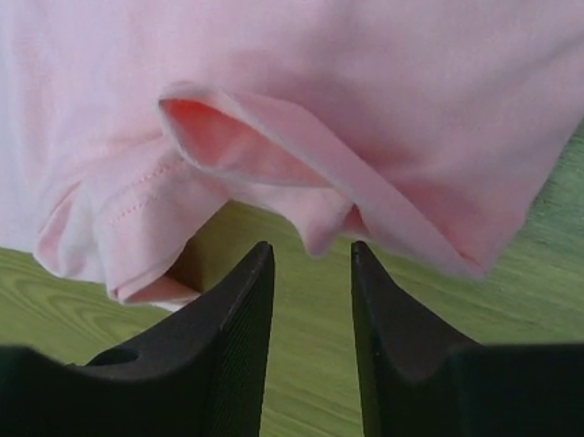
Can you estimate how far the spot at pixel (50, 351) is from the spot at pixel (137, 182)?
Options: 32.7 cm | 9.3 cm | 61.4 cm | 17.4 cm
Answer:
17.4 cm
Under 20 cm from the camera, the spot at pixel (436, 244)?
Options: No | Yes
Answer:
Yes
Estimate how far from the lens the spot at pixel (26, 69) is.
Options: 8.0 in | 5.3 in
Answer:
8.0 in
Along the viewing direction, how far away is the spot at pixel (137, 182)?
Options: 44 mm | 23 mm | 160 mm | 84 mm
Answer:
160 mm
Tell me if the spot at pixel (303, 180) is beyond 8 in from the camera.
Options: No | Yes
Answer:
No
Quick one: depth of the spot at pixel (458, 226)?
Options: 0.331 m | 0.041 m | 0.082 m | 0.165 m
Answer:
0.165 m
